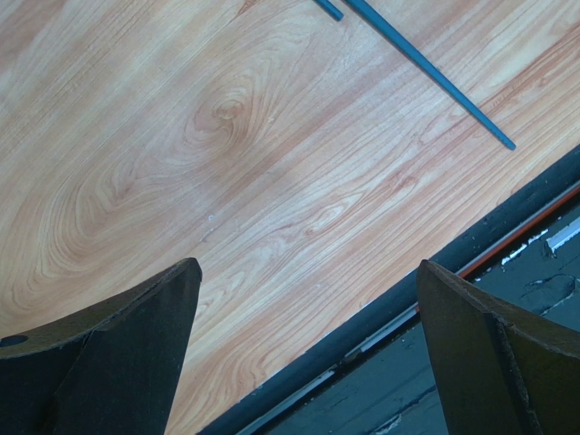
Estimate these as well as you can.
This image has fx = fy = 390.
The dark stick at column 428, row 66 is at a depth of 23 centimetres.
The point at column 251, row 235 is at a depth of 26 centimetres.
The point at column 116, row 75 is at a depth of 22 centimetres.
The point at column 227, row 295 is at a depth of 28 centimetres.
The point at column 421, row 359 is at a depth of 31 centimetres.
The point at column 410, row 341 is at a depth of 30 centimetres.
